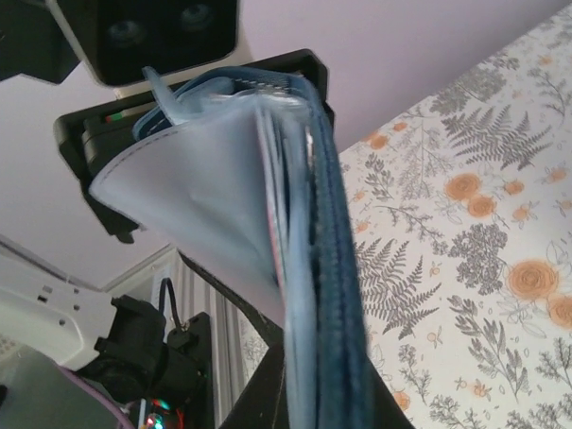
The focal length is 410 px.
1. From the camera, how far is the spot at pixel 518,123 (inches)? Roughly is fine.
19in.
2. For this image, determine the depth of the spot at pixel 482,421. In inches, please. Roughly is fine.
12in.
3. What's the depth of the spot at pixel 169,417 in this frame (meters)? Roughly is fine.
0.47m.
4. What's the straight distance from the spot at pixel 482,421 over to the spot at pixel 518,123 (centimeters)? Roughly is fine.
35cm.
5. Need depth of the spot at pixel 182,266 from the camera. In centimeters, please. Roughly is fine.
69cm.
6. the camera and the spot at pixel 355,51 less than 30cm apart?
Nope.
